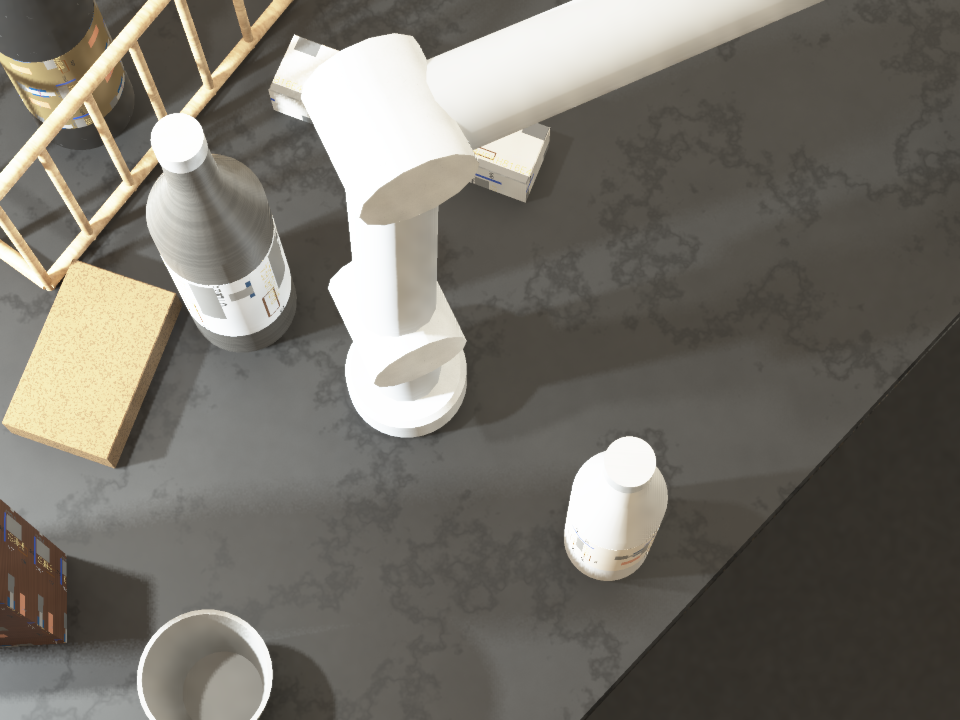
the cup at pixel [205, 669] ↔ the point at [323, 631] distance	0.3 ft.
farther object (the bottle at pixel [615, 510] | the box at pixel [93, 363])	The box.
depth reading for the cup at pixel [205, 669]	4.2 ft.
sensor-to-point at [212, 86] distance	4.6 ft.
